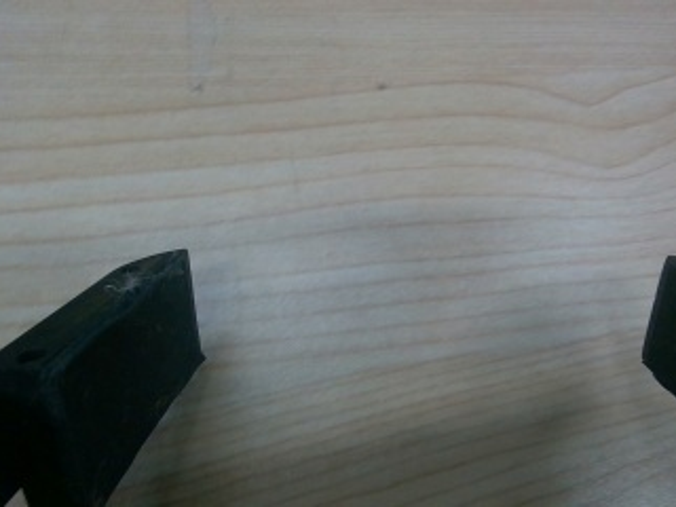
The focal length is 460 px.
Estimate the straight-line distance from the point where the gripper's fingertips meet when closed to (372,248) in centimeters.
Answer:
1.4

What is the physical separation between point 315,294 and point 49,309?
0.060m

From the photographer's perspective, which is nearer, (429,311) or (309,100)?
(429,311)

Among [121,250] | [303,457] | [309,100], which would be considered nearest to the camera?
[303,457]

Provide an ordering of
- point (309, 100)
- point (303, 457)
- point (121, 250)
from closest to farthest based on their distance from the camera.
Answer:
1. point (303, 457)
2. point (121, 250)
3. point (309, 100)

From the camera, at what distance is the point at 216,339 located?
0.346ft

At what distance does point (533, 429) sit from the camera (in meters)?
0.096

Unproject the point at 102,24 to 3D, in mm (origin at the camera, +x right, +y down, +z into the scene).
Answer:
(-74, -72, 150)

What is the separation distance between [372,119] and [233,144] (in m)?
0.040

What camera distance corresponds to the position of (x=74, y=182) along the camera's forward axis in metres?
0.124

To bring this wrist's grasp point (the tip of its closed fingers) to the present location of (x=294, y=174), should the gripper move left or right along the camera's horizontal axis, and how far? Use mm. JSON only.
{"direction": "left", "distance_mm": 31}

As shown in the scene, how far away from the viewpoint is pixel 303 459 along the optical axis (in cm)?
9.4

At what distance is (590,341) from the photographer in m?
0.105

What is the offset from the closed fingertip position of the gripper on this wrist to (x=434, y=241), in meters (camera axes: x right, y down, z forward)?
(0.005, -0.011, 0.004)

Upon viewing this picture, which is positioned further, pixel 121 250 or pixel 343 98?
pixel 343 98

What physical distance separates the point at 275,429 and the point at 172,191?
6.6cm

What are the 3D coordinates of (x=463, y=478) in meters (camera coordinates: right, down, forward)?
(0.026, 0.046, 0.092)

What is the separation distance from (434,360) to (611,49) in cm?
13.0

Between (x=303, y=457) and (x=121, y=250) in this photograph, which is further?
(x=121, y=250)

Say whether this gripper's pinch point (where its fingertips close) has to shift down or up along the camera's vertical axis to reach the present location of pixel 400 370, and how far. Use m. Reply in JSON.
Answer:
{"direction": "down", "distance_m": 0.019}

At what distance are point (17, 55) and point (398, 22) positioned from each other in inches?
4.60

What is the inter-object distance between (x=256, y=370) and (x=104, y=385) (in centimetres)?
4.0

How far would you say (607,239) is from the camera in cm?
11.7

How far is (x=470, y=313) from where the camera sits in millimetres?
108

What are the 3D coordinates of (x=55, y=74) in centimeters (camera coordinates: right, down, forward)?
(-8.2, -5.2, 14.0)

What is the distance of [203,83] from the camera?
0.459 ft

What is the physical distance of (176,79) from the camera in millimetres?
140
